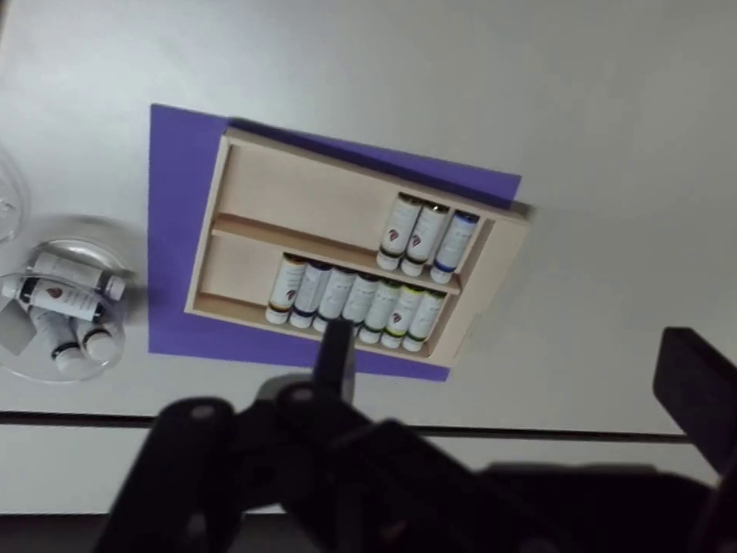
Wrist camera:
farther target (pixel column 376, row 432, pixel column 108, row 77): Pixel column 108, row 77.
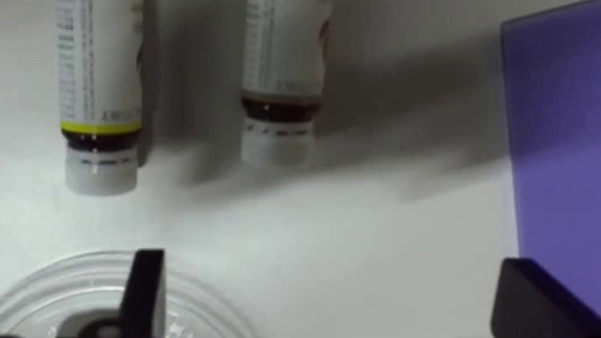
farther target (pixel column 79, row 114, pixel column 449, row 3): Pixel column 449, row 3.
